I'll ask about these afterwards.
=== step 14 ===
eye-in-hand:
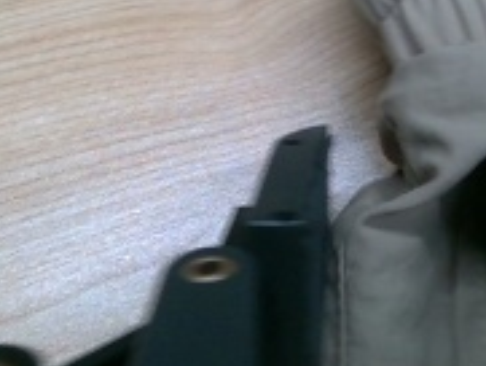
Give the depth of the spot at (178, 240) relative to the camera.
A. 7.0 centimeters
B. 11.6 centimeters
B
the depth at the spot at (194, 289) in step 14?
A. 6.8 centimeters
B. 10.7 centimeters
A
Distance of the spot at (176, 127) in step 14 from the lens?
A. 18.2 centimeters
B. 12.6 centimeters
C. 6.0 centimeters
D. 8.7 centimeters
B
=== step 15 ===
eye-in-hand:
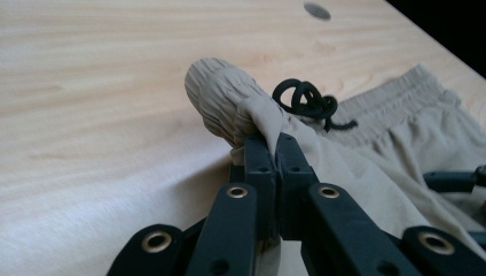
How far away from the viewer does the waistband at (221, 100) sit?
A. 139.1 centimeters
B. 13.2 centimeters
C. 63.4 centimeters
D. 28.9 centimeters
B
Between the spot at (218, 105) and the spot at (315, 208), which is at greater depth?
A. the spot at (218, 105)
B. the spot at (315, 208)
A
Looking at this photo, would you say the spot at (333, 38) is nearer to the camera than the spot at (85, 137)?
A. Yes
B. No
B
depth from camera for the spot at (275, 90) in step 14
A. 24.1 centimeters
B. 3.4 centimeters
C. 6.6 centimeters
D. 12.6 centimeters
D
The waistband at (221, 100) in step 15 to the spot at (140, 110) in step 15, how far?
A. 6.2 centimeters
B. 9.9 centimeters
B
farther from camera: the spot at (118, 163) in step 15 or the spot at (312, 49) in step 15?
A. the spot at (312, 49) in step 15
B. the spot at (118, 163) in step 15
A
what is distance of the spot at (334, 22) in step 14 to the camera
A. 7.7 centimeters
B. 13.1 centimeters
B
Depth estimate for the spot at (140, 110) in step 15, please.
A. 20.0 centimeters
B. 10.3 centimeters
A
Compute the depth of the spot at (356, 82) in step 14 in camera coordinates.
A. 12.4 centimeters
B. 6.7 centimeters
A
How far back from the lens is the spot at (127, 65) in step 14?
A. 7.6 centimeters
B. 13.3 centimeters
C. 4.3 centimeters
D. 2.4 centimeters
B
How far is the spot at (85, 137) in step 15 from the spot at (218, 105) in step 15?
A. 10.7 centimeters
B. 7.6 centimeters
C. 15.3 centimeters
A
